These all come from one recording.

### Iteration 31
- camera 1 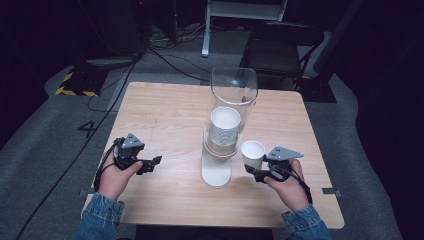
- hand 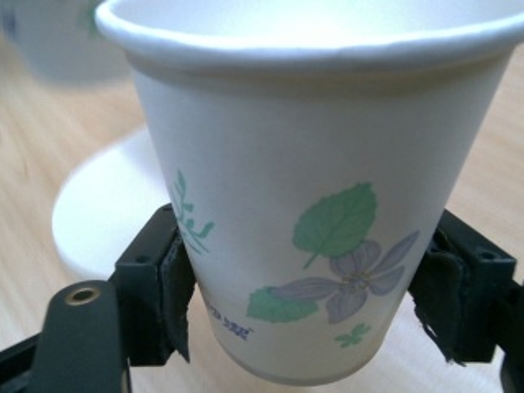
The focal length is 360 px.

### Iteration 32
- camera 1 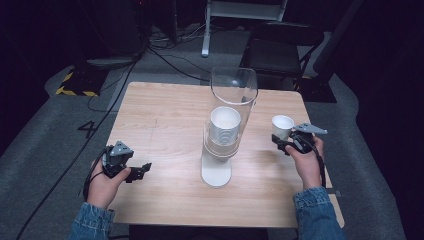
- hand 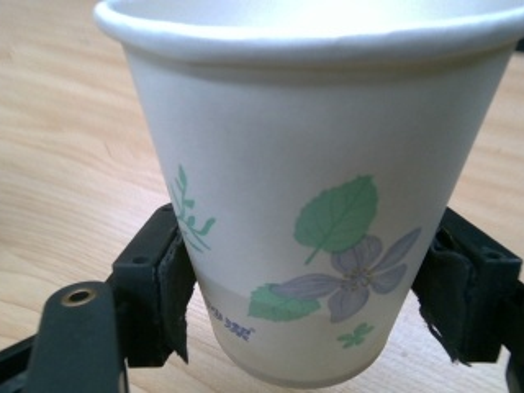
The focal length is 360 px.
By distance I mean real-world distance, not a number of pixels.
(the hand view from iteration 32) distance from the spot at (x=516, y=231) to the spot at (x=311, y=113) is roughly 21 cm
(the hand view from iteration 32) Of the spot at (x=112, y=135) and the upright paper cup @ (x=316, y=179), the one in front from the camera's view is the upright paper cup @ (x=316, y=179).
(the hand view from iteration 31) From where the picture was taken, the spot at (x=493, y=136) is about 24 cm away.
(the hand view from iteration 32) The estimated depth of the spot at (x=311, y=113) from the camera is 4 cm.
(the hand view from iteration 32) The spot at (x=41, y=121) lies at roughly 29 cm from the camera.
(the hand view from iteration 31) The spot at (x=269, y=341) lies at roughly 8 cm from the camera.
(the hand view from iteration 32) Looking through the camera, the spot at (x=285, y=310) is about 7 cm away.
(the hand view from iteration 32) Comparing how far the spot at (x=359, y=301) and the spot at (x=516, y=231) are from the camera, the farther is the spot at (x=516, y=231).
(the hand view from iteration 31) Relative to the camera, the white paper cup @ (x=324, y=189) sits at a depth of 5 cm.
